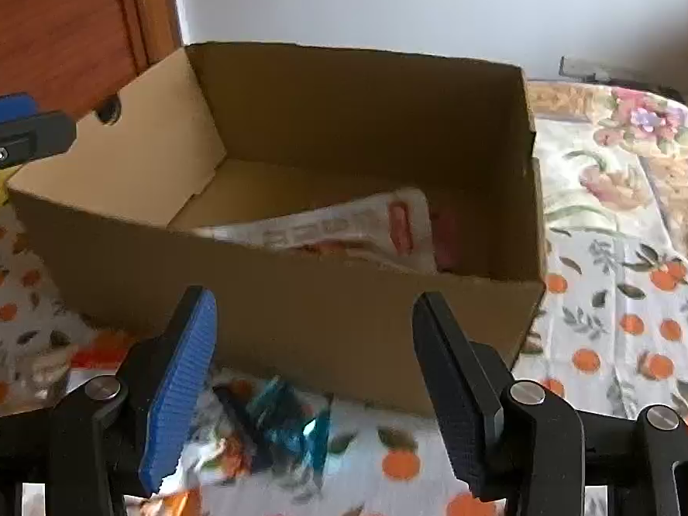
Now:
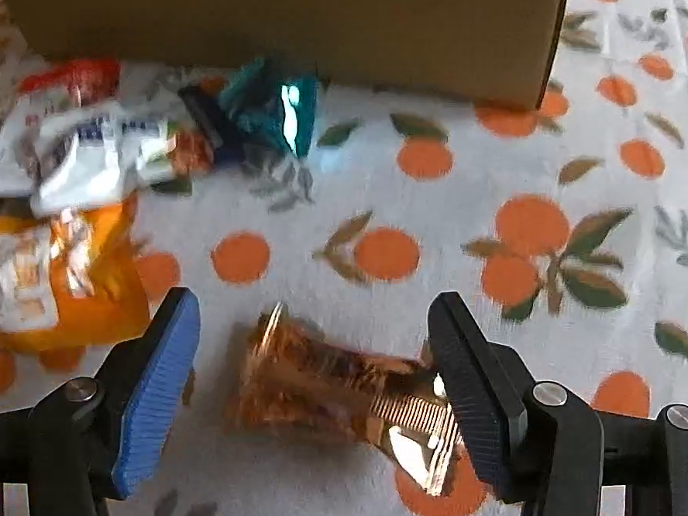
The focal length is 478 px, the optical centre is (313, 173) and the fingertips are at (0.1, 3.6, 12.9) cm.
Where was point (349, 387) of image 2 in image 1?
out of view
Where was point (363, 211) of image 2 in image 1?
[358, 503]
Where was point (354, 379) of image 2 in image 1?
out of view
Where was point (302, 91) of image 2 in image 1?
[318, 426]
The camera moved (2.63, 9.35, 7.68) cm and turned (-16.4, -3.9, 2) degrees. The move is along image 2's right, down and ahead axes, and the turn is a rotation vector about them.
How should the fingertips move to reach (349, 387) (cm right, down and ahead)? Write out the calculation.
Match in image 1: out of view, so can't triangulate
Estimated depth: about 11.2 cm
Right of the camera: about 0.9 cm
Down from the camera: about 5.4 cm
Offset = (right, down, depth) - fingertips = (0.9, 5.4, 11.2) - (0.1, 3.6, 12.9) = (0.8, 1.8, -1.7) cm
Is that point where the fingertips would close? maybe
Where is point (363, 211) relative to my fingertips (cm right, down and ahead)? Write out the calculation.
Match in image 1: (358, 503)
Lens distortion: too large to triangulate
Estimated depth: about 16.6 cm
Right of the camera = (x - centre x) * depth / focal length = (363 - 313) * 16.6 / 478 = 1.7 cm
Down from the camera = (y - centre y) * depth / focal length = (211 - 173) * 16.6 / 478 = 1.3 cm
Offset = (right, down, depth) - fingertips = (1.7, 1.3, 16.6) - (0.1, 3.6, 12.9) = (1.6, -2.3, 3.7) cm
Is that point where the fingertips would close? no
